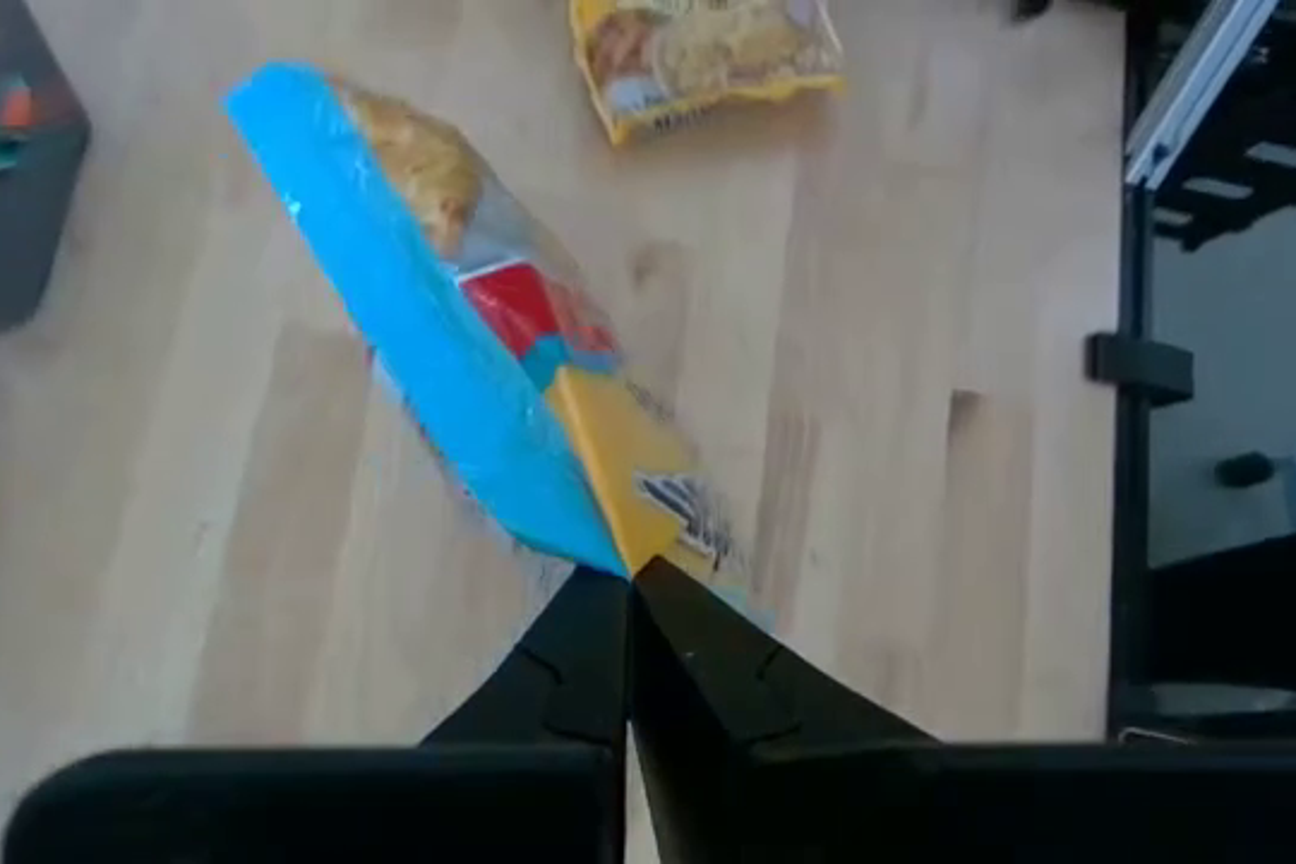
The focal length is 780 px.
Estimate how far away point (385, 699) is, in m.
0.333
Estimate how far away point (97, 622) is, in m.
0.326
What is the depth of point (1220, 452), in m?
1.344
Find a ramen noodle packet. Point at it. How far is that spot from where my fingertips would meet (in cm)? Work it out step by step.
Where the fingertips would meet: pixel (613, 576), depth: about 11.0 cm
Ramen noodle packet: pixel (682, 58), depth: about 36.7 cm
Ahead = object depth - fingertip depth = 36.7 - 11.0 = 25.7 cm
Right of the fingertips: about 5.7 cm
Down from the fingertips: about -20.0 cm
Straight-line distance = sqrt(ahead^2 + right^2 + down^2) = sqrt(25.7^2 + 5.7^2 + (-20.0)^2) = 33.1 cm
